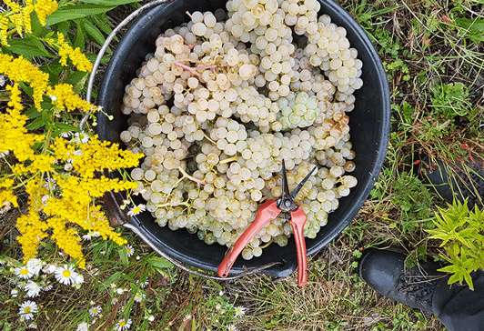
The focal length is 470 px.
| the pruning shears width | 84 mm |
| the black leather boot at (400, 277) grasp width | 85 mm |
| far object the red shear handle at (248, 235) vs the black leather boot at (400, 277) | the black leather boot |
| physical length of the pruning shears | 193 mm |
